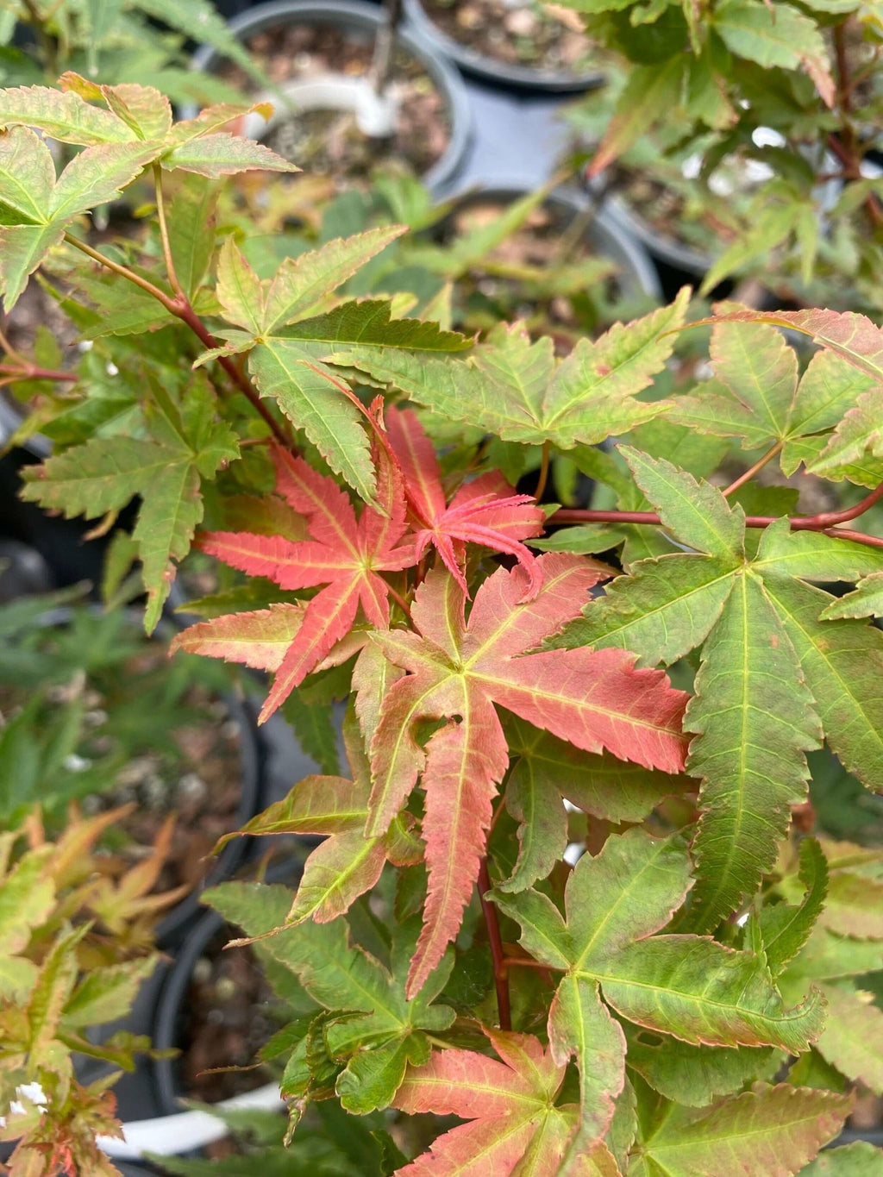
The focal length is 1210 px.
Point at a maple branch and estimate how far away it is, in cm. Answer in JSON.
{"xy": [194, 325], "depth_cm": 22.4}
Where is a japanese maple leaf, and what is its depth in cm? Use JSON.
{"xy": [474, 722], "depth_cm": 20.4}
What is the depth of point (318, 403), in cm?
21.7
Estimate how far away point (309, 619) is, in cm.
21.5
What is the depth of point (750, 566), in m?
0.213
